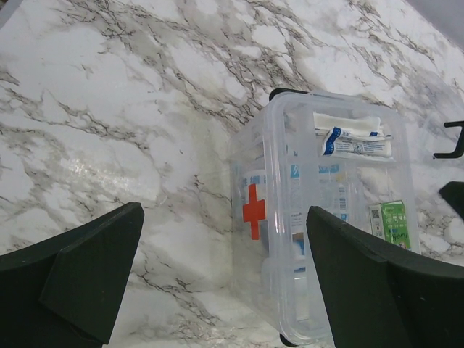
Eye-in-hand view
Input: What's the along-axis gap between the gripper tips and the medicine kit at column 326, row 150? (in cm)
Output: That'd be 11.2 cm.
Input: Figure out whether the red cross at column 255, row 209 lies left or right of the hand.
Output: Right, that's it.
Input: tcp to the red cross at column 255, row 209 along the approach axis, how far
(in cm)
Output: 7.8 cm or so.
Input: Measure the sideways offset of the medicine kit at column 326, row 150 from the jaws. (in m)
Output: That's 0.095 m to the right.
